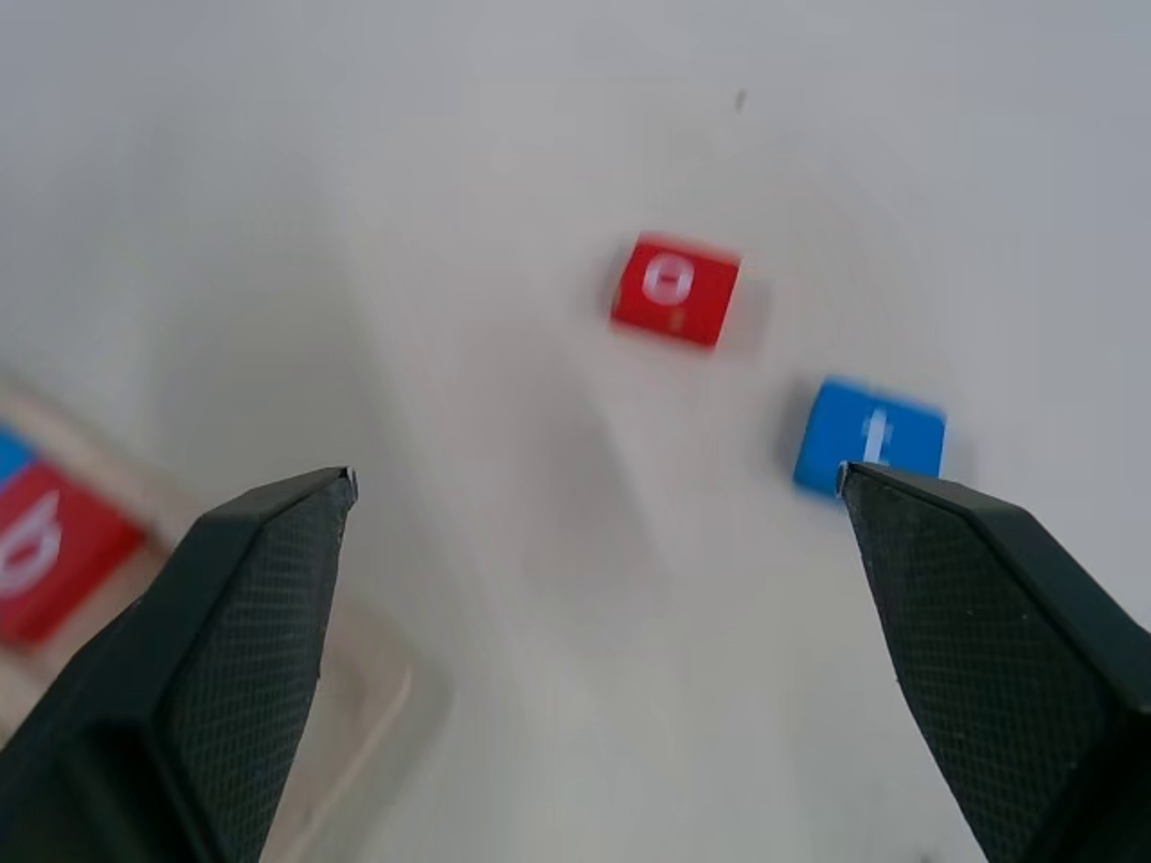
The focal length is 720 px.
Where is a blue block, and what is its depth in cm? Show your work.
Location: (856, 423)
Edges: (807, 429), (939, 466)
Span in pixels = sqrt((939 - 807)^2 + (466 - 429)^2) = 137 px
True span ≈ 3.2 cm
Distance = focal length * true span / span in pixels = 720 * 3.2 / 137 = 16.8 cm
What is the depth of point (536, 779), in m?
0.15
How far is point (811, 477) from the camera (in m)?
0.18
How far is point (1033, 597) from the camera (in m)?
0.06
